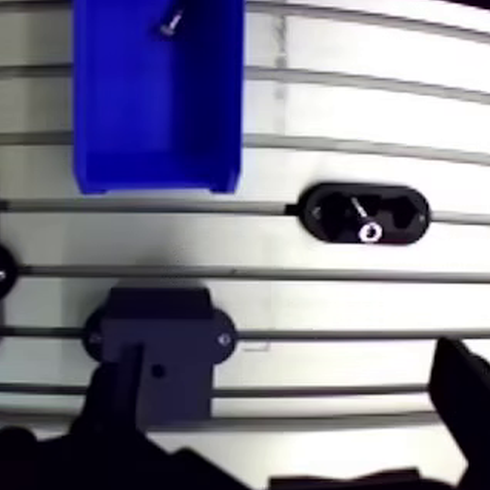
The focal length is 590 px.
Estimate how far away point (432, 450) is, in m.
0.490
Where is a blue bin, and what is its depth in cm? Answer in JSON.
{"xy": [157, 82], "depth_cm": 40.1}
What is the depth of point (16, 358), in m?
0.462
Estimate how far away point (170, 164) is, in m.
0.402
